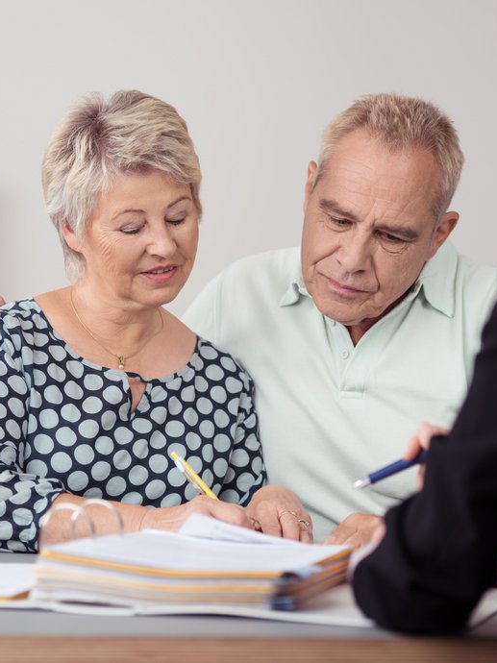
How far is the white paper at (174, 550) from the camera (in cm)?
115.3
